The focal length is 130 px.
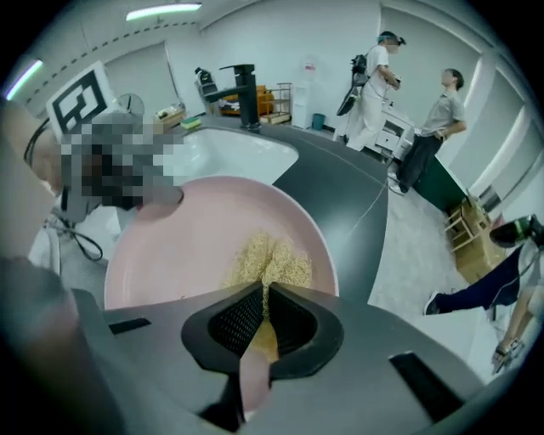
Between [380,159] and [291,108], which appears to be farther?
[291,108]

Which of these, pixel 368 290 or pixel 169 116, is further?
pixel 169 116

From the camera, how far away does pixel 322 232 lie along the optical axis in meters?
0.154

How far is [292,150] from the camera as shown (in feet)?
0.861

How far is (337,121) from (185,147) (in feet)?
8.194

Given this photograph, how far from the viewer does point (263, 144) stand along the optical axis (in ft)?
0.955

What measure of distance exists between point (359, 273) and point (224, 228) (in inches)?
6.49

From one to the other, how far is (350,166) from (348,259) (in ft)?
0.629

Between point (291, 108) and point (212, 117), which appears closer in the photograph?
point (212, 117)

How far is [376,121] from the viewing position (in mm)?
1009

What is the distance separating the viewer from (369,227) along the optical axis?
15.6 centimetres

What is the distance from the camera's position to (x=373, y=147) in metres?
1.444

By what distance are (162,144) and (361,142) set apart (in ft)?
6.089

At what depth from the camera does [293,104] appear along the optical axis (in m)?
1.747

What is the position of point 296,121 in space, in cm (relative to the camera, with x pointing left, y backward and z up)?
(-42.9, -197.1, 174.5)

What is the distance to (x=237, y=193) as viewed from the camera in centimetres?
14.7

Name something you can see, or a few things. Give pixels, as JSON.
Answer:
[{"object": "plate", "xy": [184, 245]}, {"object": "sponge", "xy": [272, 260]}]

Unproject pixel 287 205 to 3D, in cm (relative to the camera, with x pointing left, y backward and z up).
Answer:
(-1.6, -12.9, 1.4)
